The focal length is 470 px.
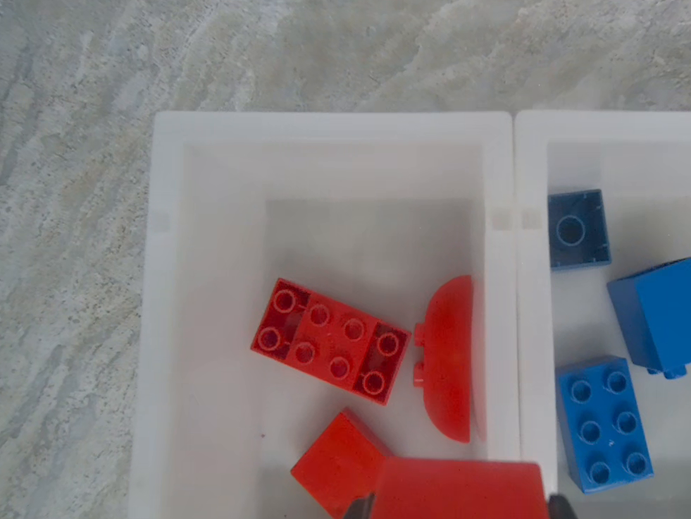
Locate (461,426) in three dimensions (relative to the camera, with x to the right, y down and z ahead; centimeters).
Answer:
(4.8, 6.4, 18.9)

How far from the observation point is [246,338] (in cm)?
22.4

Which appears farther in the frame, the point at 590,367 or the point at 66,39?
the point at 66,39

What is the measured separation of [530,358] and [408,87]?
15.2 cm

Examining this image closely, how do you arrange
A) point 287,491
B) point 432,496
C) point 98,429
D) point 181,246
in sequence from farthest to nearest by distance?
point 98,429
point 287,491
point 181,246
point 432,496

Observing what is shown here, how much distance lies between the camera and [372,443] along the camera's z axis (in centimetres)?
21.1

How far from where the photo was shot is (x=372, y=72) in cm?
24.6

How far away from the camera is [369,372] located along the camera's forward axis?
206 mm

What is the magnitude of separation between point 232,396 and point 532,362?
4.90 inches

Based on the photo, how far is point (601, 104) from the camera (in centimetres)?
21.9

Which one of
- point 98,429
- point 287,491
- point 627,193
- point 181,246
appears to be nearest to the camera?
point 181,246

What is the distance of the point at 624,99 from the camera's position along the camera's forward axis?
217 millimetres

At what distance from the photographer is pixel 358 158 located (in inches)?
7.02

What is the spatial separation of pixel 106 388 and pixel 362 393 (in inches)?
4.95

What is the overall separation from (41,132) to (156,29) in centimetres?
7.4

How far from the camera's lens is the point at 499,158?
150 millimetres

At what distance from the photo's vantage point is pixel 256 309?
236 millimetres

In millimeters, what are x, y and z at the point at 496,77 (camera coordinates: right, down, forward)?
(78, -88, 232)

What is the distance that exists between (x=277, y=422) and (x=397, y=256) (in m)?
0.09

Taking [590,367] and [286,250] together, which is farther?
[286,250]

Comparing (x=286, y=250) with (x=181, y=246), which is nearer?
(x=181, y=246)

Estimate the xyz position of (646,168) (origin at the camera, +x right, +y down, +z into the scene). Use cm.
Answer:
(11.7, -3.3, 16.3)

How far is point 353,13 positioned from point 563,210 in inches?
5.76
